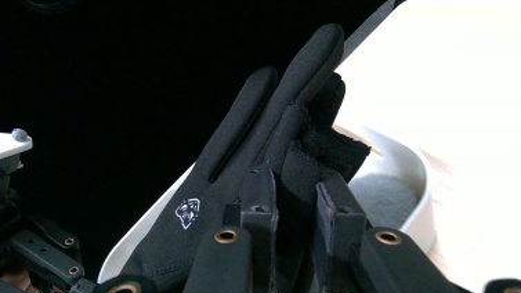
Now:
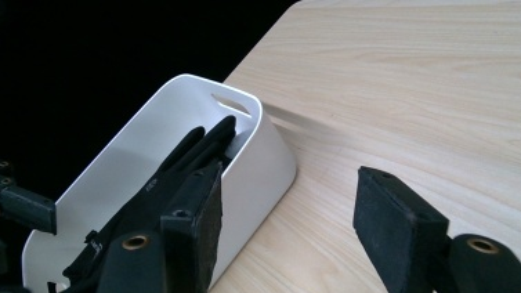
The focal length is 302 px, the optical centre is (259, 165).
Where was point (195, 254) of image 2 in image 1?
on the gripper
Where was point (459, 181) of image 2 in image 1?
out of view
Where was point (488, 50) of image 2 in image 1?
out of view
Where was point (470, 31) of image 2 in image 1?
out of view
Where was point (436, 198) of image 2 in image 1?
out of view
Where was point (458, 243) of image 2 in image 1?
on the gripper
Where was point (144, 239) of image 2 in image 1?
on the gripper
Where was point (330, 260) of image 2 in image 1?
out of view
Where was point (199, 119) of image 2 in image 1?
hidden
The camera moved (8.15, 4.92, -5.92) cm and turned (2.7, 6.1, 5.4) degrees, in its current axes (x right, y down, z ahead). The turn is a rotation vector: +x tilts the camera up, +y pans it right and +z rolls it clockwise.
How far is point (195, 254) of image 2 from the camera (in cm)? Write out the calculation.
In image 1: it moves with the camera, so can't triangulate
Estimated depth ≈ 7.1 cm
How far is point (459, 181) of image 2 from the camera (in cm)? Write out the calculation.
In image 1: out of view, so can't triangulate
Estimated depth ≈ 23.7 cm
